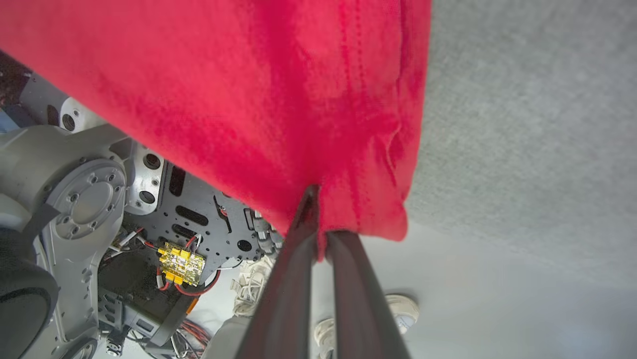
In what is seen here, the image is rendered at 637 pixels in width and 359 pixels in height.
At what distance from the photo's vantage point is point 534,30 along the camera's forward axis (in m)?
0.079

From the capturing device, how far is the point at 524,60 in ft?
0.278

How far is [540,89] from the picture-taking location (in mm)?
87

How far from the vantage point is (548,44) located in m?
0.080
